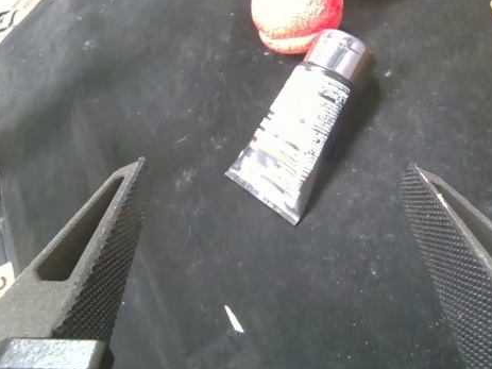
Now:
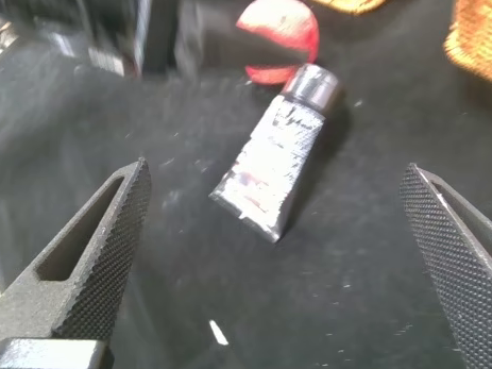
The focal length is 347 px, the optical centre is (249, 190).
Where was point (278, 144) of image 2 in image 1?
[299, 118]
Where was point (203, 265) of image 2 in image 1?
[218, 248]
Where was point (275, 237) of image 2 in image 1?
[295, 219]
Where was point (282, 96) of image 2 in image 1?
[302, 67]
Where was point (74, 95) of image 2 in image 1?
[85, 71]
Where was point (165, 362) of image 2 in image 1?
[178, 348]
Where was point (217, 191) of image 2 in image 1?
[233, 170]
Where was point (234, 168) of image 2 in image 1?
[251, 145]
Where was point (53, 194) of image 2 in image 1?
[65, 173]
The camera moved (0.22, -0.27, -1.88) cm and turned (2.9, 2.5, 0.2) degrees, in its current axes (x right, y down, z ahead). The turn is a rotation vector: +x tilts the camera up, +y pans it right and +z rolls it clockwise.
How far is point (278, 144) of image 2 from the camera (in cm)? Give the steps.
Same point in image 1: (299, 118)
Lens distortion: small
Corrected for the turn = (299, 118) rotated by (-2.9, -2.5, -0.2) degrees = (283, 136)
Shift in y = 136 − 144 = -8 px, too small to triangulate
Depth ≈ 26.1 cm
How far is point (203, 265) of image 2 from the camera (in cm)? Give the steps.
Same point in image 1: (218, 248)
Lens distortion: small
Corrected for the turn = (218, 248) rotated by (-2.9, -2.5, -0.2) degrees = (203, 267)
Shift in y = 267 − 265 = 2 px, too small to triangulate
Depth ≈ 28.2 cm
